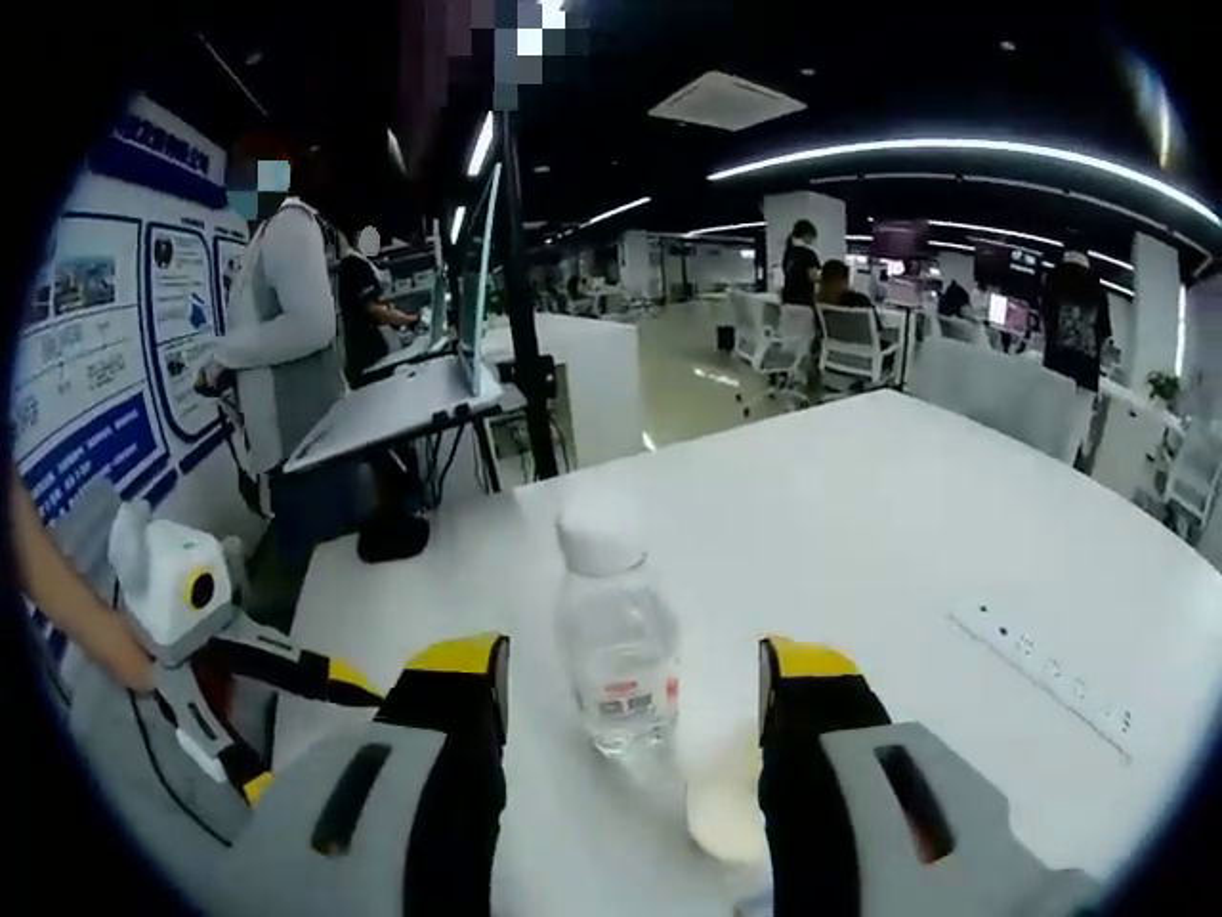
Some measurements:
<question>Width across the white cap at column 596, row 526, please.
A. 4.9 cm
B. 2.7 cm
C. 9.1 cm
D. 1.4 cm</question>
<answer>B</answer>
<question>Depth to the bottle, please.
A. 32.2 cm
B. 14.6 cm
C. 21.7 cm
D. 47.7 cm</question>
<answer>B</answer>
